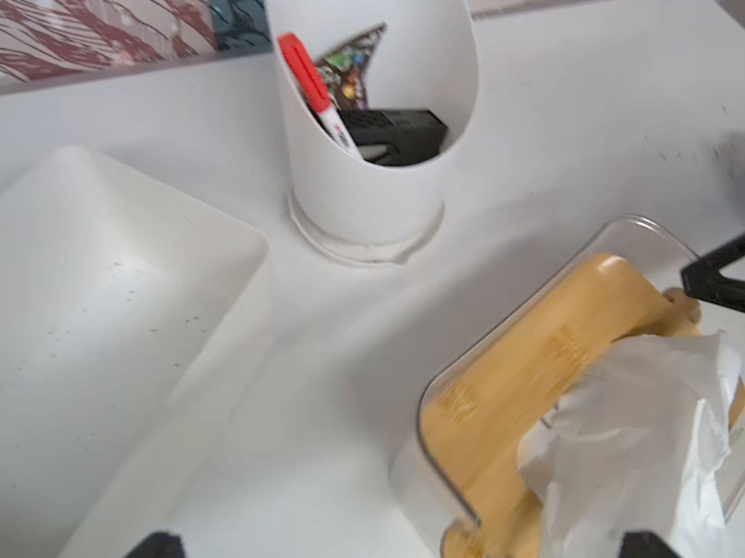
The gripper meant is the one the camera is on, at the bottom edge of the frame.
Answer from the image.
fingertip distance (the bamboo plate at [504, 376]): 14.9cm
